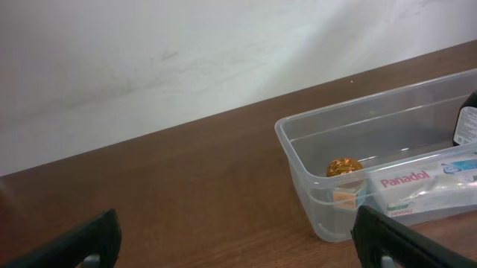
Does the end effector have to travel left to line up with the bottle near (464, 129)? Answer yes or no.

No.

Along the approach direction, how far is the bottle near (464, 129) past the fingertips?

To be level with the bottle near (464, 129), the gripper must still advance 209 millimetres.

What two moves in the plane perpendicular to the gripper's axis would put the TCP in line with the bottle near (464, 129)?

The in-plane displacement from the gripper axis to the bottle near (464, 129) amounts to 289 millimetres to the right and 56 millimetres down.

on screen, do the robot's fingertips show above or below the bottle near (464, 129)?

The robot's fingertips appear below the bottle near (464, 129) in the picture.

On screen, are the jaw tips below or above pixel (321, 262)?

The jaw tips appear above pixel (321, 262) in the picture.

